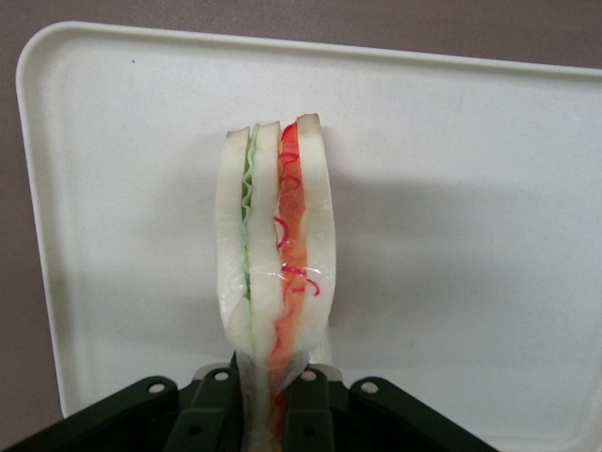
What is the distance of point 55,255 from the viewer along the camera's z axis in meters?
0.216

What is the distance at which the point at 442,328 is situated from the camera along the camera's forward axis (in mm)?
239

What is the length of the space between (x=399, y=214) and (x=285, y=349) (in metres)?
0.117

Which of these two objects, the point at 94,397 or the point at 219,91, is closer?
the point at 219,91

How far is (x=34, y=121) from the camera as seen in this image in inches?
7.59

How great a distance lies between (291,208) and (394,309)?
0.383 ft

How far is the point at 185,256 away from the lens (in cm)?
22.2

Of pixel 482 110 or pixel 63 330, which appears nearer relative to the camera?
pixel 482 110

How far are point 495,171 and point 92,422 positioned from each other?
21.9cm

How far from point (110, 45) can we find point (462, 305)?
25.2cm

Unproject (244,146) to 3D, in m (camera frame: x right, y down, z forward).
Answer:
(-0.029, -0.042, 0.179)

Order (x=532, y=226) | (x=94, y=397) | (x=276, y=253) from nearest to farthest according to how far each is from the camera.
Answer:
(x=276, y=253), (x=532, y=226), (x=94, y=397)

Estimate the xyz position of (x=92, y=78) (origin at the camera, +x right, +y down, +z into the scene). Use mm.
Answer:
(-112, -81, 192)

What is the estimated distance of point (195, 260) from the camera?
0.731ft

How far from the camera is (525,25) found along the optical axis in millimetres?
188

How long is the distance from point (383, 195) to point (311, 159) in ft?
0.205

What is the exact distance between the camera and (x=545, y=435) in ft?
0.874

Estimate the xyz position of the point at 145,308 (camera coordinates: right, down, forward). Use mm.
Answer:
(-101, 49, 232)

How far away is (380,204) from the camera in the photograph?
21.4 centimetres

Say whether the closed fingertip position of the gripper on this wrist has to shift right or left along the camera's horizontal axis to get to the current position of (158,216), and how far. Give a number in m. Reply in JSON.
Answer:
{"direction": "left", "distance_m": 0.073}

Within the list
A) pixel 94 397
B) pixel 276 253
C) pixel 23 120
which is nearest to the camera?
pixel 276 253

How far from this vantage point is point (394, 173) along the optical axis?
8.24 inches

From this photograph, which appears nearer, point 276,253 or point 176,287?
point 276,253

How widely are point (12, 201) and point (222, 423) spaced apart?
20.6cm

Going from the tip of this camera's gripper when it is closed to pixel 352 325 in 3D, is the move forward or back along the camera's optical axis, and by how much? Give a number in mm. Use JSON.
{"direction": "forward", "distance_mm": 74}

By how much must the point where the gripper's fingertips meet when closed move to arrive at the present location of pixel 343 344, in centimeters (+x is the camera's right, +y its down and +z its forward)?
(3.9, 2.3, 7.8)

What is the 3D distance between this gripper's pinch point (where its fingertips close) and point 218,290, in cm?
4.0
